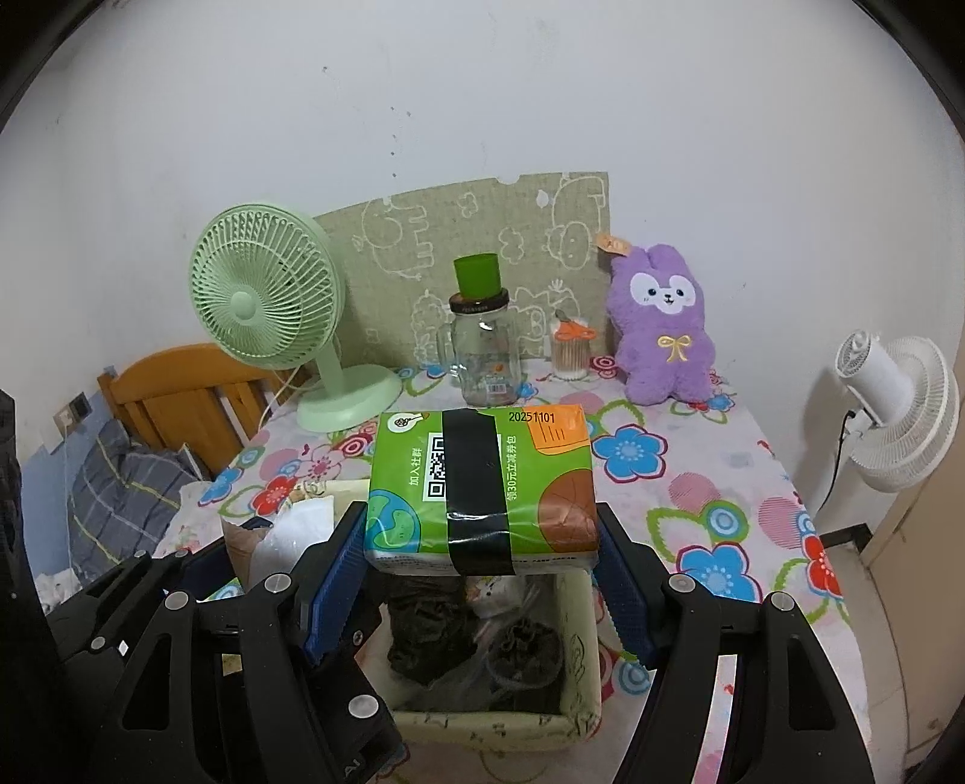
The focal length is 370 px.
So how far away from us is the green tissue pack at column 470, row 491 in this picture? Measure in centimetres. 10.7 centimetres
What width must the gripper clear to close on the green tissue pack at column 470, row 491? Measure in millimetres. 67 millimetres
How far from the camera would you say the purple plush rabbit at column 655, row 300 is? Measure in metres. 0.404 metres
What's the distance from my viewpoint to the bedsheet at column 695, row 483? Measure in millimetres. 308 millimetres
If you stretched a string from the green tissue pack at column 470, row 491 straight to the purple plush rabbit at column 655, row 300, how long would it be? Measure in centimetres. 40.1 centimetres
